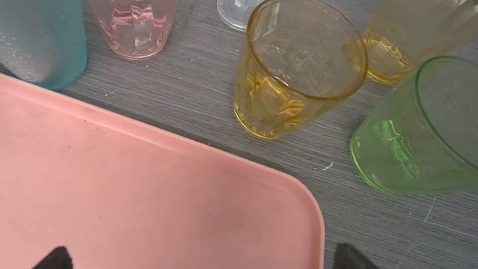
If horizontal pixel positions are counted from the image's left edge, is the short green tumbler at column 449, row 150's value smaller or larger than the gripper's?
larger
If x were measured leftward from the right edge, which of the short green tumbler and the image centre would have the higher x, the object or the centre?
the centre
